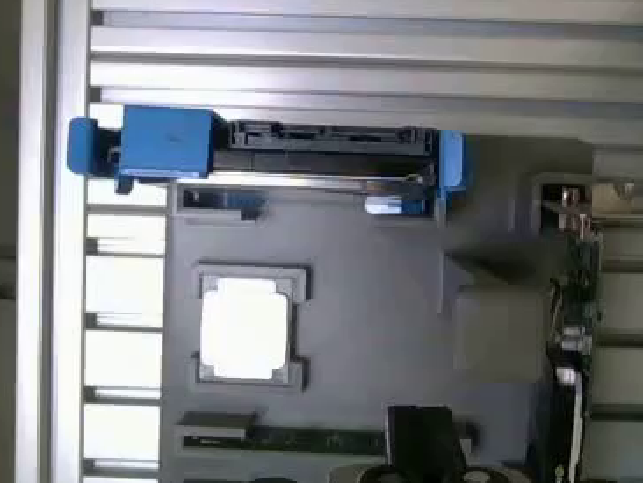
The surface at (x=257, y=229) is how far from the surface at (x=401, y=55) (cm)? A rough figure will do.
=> It comes to 12 cm.
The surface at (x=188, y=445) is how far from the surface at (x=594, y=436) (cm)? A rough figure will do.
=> It comes to 21 cm.
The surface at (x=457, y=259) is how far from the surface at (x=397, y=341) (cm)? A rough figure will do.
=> It comes to 5 cm.
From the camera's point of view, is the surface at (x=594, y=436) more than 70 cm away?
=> No.
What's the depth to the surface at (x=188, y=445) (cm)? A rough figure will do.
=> 34 cm.
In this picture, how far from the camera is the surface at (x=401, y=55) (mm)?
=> Looks like 356 mm.
